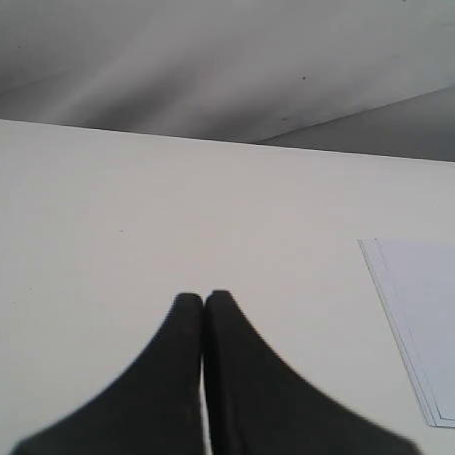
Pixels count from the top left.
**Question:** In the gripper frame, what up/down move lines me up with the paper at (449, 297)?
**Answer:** You'd move 14.1 cm down.

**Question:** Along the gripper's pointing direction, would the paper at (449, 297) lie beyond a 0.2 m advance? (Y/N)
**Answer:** Y

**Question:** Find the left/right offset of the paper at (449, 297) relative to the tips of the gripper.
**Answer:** My estimate is 21.2 cm right.

